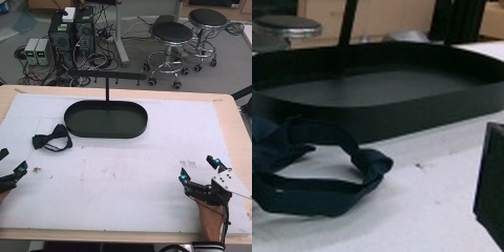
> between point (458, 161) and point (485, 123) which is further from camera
Point (485, 123).
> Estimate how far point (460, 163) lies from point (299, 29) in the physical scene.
Approximately 147.8 cm.
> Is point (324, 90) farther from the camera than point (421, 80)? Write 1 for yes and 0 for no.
0
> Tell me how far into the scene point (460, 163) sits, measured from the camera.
Approximately 30.6 cm.
